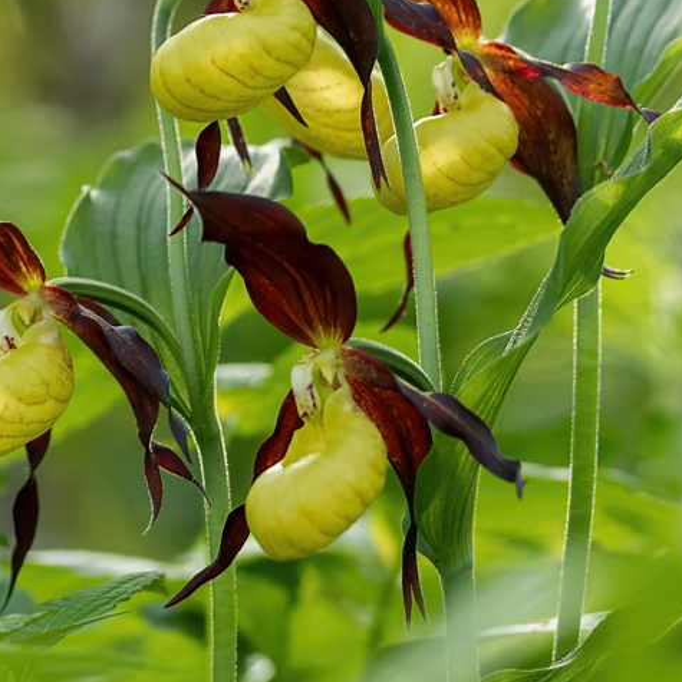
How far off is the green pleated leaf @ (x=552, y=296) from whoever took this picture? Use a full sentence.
The green pleated leaf @ (x=552, y=296) is at a depth of 30 centimetres.
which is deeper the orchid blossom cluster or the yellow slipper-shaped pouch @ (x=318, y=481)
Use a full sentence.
Of the orchid blossom cluster and the yellow slipper-shaped pouch @ (x=318, y=481), the one with the larger depth is the orchid blossom cluster.
